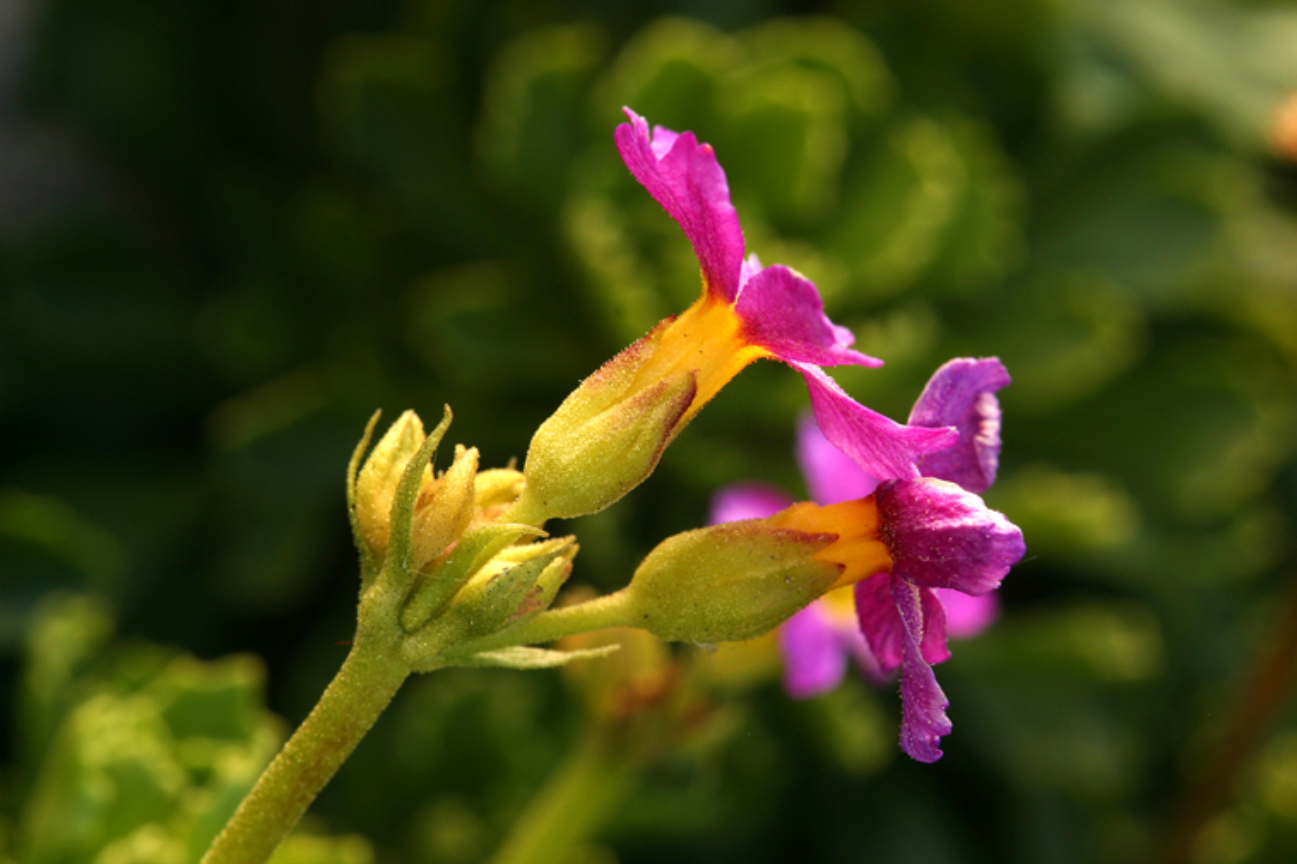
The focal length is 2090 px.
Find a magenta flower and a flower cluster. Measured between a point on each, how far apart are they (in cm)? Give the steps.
Magenta flower: at (919, 551), depth ~ 9.7 cm
Flower cluster: at (729, 567), depth ~ 10.1 cm
Offset in the image plane ~ 0.9 cm
Depth offset = 10.1 - 9.7 = 0.4 cm
Distance = sqrt(offset in the image plane**2 + depth offset**2) = sqrt(0.9**2 + 0.4**2) = 1.0 cm
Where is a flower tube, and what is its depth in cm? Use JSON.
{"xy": [700, 353], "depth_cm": 10.3}
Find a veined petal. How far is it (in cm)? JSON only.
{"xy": [688, 195], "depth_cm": 9.7}
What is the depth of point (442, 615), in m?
0.10
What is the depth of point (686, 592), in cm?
10.1
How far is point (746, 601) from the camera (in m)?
0.10
